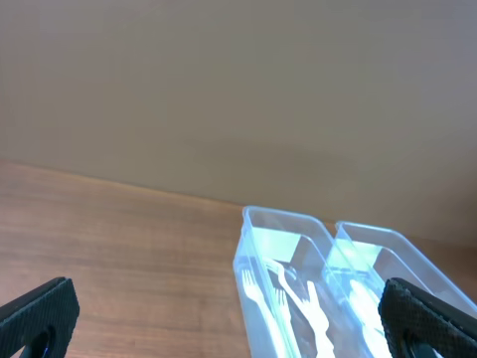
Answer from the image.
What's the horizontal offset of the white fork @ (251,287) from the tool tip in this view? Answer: Right: 1.1 inches
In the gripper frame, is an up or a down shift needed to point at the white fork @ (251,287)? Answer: Down
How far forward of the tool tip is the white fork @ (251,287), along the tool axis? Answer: ~10.1 inches
